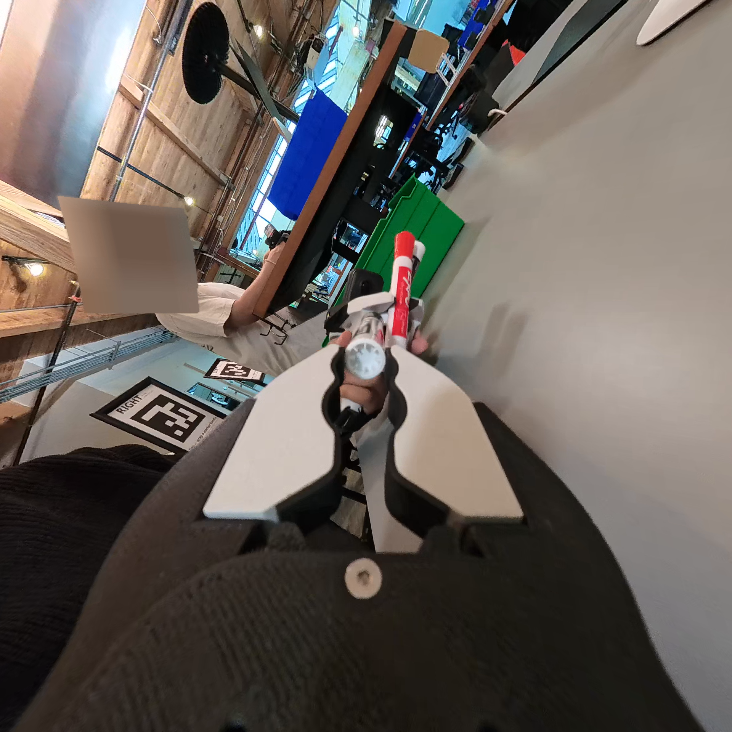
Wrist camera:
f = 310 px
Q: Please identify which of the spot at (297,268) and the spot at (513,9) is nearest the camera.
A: spot at (297,268)
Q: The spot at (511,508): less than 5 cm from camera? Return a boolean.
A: false
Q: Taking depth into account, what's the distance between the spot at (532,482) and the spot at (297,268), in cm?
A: 84.8
